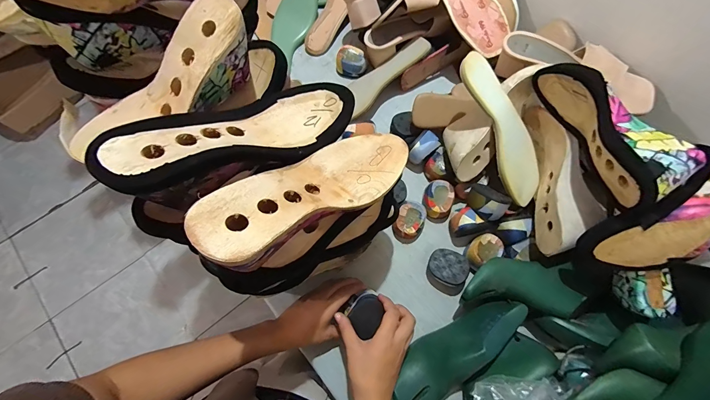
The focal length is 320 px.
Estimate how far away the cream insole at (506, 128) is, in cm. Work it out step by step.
Opposite edges: (472, 50), (531, 199)
True size ≈ 24.3 cm
Size in the image = √((531 − 472)² + (199 − 50)²) = 160 px
Distance = focal length × true size ÷ size in the image = 320 × 24.3 ÷ 160 = 48.6 cm
